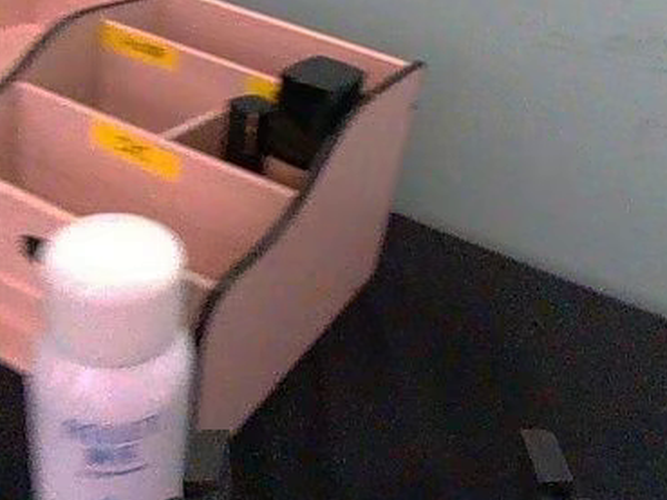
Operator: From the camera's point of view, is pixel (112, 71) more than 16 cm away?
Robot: Yep
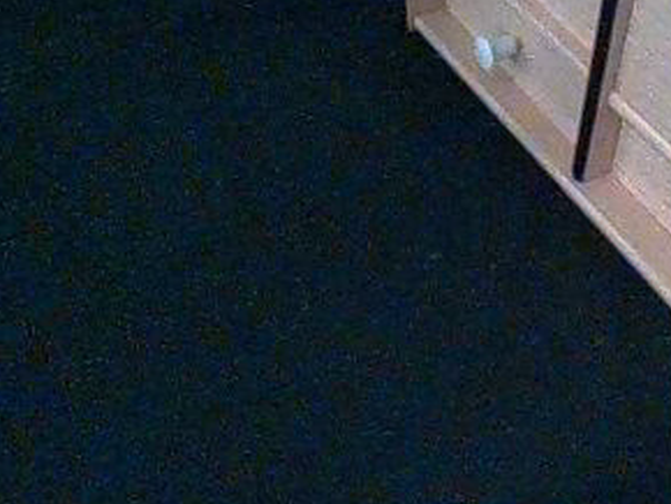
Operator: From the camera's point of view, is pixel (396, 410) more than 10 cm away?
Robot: Yep
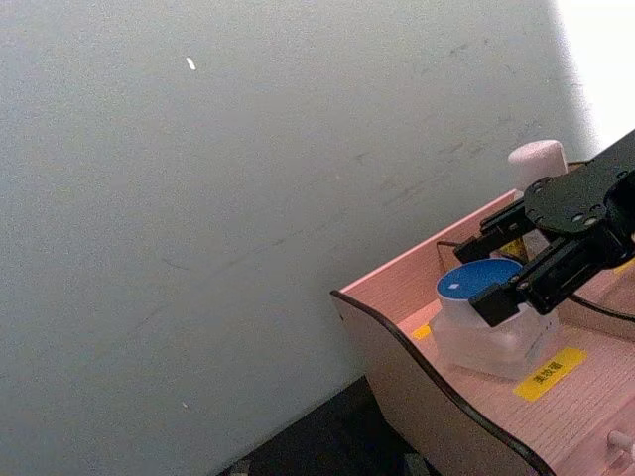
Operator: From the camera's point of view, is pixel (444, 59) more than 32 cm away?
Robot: Yep
